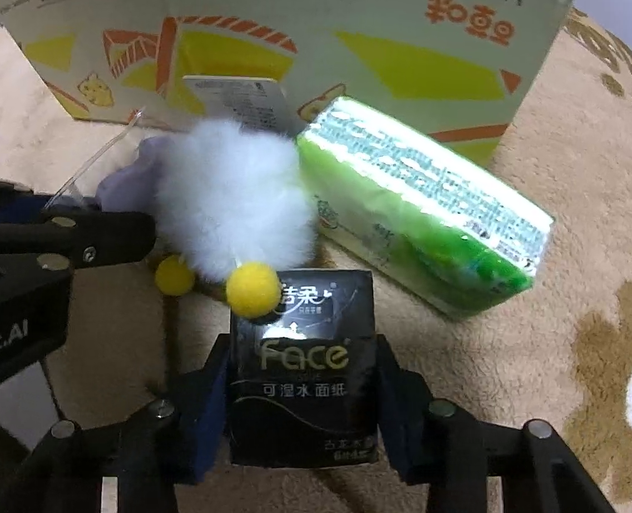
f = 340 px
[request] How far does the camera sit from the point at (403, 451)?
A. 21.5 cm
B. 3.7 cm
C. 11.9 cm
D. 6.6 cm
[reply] D. 6.6 cm
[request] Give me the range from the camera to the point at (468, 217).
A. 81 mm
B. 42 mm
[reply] A. 81 mm
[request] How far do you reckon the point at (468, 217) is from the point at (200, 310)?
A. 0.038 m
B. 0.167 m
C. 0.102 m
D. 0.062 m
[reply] C. 0.102 m
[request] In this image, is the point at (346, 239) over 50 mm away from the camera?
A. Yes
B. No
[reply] A. Yes
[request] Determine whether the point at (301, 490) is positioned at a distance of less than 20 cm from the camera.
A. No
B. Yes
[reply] B. Yes
